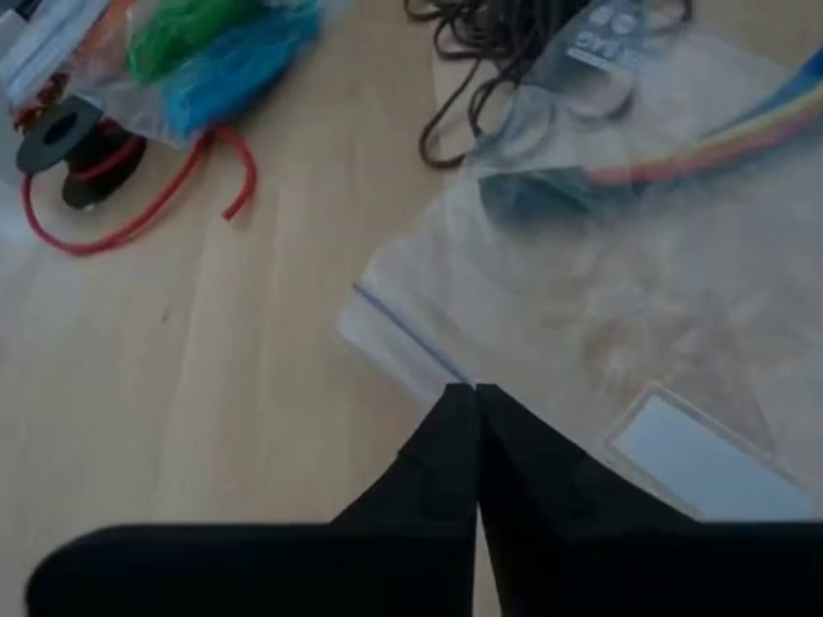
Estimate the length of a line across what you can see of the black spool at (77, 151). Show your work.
Actual size ≈ 6.7 cm
Opposite edges: (35, 122), (120, 182)
Size in pixels = √((120 − 35)² + (182 − 122)²) = 104 px
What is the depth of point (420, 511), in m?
0.061
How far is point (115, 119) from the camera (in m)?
0.318
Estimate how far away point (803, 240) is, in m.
0.173
